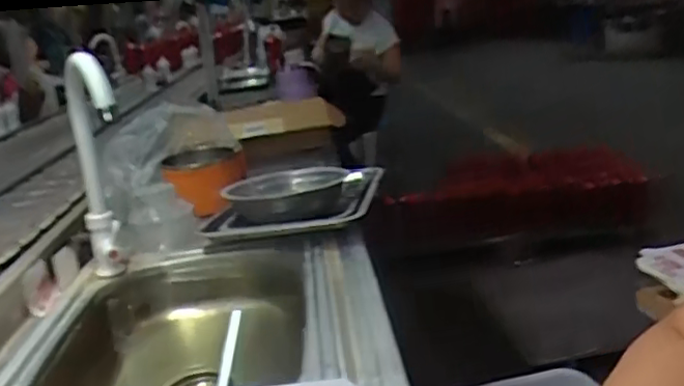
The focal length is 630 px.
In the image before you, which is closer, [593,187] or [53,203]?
[53,203]

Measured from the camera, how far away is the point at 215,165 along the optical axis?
1111 mm

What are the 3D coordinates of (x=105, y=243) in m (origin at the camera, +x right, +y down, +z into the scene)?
(-0.320, 0.068, 0.848)

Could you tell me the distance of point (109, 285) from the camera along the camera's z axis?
884 mm

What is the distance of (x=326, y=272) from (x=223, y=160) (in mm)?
386

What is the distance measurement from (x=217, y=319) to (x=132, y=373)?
0.519 ft

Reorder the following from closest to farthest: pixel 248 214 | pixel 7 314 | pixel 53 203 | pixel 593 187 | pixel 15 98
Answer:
pixel 7 314 < pixel 248 214 < pixel 53 203 < pixel 15 98 < pixel 593 187

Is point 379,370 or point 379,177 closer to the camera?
point 379,370

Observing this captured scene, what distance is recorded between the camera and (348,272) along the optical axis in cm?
80.5

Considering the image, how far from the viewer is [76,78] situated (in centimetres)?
73.9

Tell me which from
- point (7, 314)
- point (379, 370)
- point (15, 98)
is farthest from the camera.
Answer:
point (15, 98)

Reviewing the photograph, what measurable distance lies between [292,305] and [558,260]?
157.0cm

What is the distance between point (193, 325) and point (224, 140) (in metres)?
0.506

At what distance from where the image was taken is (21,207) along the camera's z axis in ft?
4.021

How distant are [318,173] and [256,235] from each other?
19.4 cm

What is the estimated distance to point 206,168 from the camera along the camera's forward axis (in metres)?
1.111

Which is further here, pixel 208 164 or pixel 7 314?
pixel 208 164

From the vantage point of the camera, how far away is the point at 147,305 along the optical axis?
3.288 ft

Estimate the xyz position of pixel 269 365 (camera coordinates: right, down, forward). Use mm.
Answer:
(-105, 251, 913)

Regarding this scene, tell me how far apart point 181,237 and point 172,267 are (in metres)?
0.078

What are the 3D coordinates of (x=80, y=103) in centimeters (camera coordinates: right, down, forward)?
(-32.1, -11.0, 77.0)

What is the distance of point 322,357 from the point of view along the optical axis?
77.4 centimetres

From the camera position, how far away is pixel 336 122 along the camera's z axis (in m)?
1.539
